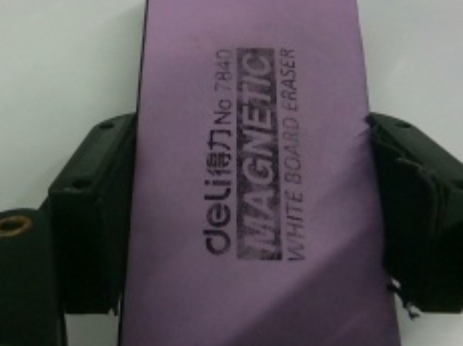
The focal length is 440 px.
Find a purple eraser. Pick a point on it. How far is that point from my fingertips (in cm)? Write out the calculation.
Where the fingertips would meet: at (245, 161), depth ≈ 11.4 cm
Purple eraser: at (257, 279), depth ≈ 7.6 cm
Ahead = object depth − fingertip depth = 7.6 − 11.4 = -3.8 cm
Right of the fingertips ≈ -0.1 cm
Down from the fingertips ≈ 1.8 cm
Distance = √(ahead² + right² + down²) = √((-3.8)² + (-0.1)² + 1.8²) = 4.2 cm
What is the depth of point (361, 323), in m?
0.074
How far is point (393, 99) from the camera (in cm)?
12.6
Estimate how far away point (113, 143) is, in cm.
8.0
